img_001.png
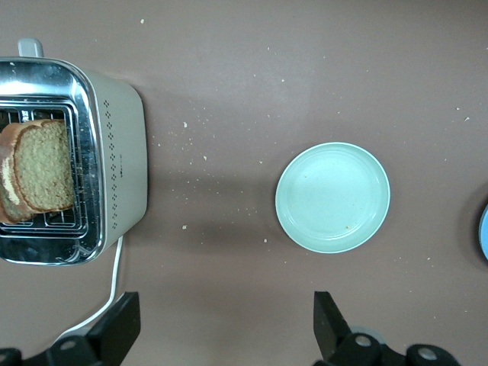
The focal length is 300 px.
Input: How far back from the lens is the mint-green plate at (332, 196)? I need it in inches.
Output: around 21 inches
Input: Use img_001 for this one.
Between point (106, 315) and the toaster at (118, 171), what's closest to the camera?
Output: point (106, 315)
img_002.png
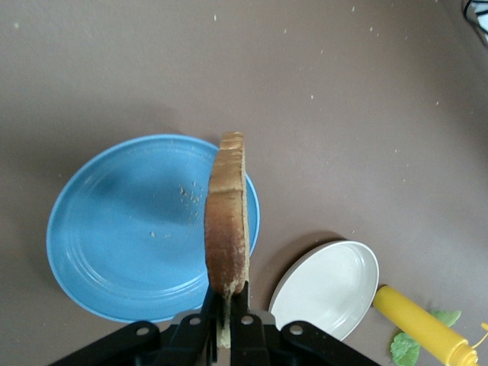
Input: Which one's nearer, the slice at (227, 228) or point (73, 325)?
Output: the slice at (227, 228)
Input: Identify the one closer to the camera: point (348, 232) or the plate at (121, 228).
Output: the plate at (121, 228)
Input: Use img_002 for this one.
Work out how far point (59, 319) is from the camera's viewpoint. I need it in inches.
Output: around 12 inches
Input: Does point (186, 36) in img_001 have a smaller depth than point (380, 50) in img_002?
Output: no
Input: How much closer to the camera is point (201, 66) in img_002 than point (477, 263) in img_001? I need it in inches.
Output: 11 inches
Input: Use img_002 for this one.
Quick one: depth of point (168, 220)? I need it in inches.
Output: around 12 inches
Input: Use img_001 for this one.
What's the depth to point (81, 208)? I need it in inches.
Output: around 14 inches
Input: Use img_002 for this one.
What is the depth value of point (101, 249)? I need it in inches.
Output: around 11 inches
